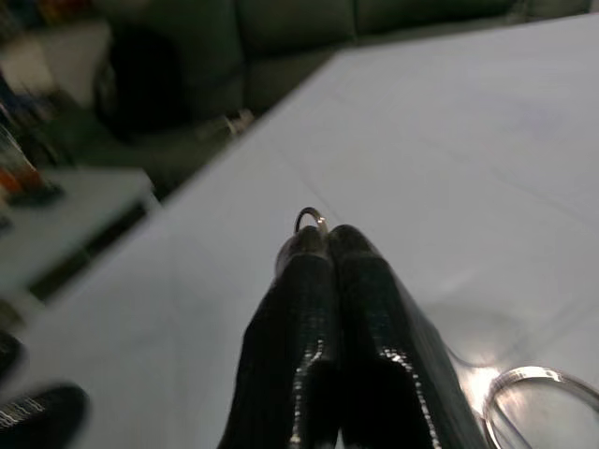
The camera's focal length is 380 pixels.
**Question:** Report the depth value at the spot at pixel (65,403). In centimetres, please. Just the number.
**Answer:** 15.1

**Question:** With the spot at pixel (512,361) as zero, what's the depth of the spot at pixel (336,174), in centimetres? Just the number.
**Answer:** 14.7

**Question:** What's the camera depth reading for the spot at pixel (152,343), in centimetres? Just the number.
**Answer:** 17.8

**Question:** I want to know how far the spot at pixel (164,343) is from the camera. In centimetres, please. Just the number.
**Answer:** 17.6

**Question:** Compute the depth of the spot at pixel (555,311) in camera coordinates. In centimetres, please. Just the number.
**Answer:** 14.5

**Question:** what is distance of the spot at pixel (206,340) to the camera
In centimetres, please. Just the number.
**Answer:** 17.2

**Question:** Say how far the spot at pixel (65,403) is from the spot at pixel (206,340). In centimetres, please. Just the number.
**Answer:** 5.8

